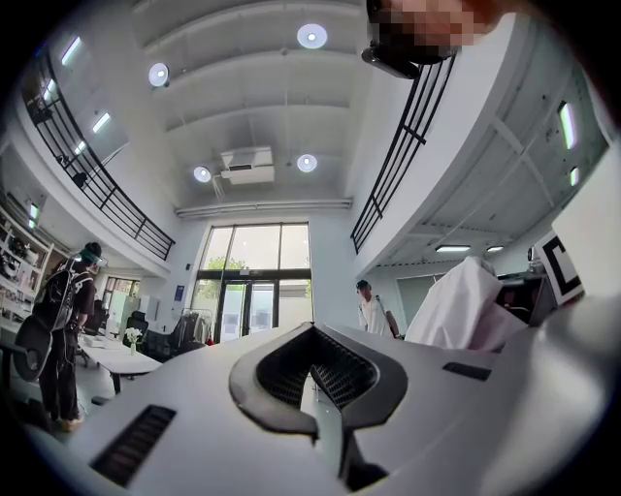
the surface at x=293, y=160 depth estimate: 4.54 m
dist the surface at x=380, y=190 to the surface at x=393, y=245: 1.22 m
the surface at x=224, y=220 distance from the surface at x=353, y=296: 5.00 m
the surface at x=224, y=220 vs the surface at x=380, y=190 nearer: the surface at x=380, y=190
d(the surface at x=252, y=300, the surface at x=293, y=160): 4.69 m
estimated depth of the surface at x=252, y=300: 3.85 m
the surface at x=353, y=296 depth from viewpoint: 3.83 m
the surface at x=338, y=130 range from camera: 3.73 m
